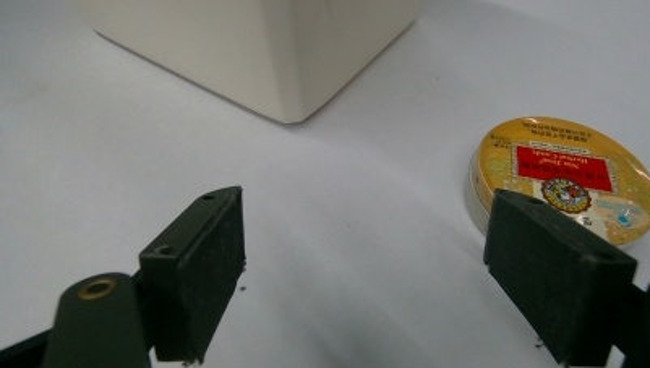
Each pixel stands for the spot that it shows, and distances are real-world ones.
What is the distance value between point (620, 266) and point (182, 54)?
0.216 metres

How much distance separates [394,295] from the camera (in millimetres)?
141

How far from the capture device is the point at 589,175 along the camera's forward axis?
0.143m

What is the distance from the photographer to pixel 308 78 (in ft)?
0.574

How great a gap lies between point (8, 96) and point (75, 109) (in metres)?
0.052

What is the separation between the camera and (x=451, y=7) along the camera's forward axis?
0.899ft

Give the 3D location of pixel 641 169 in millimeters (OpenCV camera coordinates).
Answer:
(132, -6, 144)

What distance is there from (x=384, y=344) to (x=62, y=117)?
223mm

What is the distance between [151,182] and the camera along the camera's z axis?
182 millimetres

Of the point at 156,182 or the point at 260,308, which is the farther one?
the point at 156,182

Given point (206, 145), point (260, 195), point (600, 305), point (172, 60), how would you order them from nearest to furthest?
1. point (600, 305)
2. point (260, 195)
3. point (206, 145)
4. point (172, 60)

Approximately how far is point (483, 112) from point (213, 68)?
15.6 cm

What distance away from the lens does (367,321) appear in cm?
13.6

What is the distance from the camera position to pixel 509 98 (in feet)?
0.687

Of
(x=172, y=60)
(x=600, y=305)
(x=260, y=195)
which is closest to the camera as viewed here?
(x=600, y=305)

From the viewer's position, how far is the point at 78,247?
161 millimetres

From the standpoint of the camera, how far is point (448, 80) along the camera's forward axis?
0.221m

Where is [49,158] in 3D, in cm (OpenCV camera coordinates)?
(-15.2, -1.4, 19.4)

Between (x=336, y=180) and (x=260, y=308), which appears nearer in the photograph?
(x=260, y=308)

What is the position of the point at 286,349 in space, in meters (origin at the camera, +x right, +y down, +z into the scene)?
(-0.014, 0.061, 0.131)

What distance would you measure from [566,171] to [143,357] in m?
0.162

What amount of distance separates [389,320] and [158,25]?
0.640 ft

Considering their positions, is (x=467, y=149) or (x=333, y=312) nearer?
(x=333, y=312)
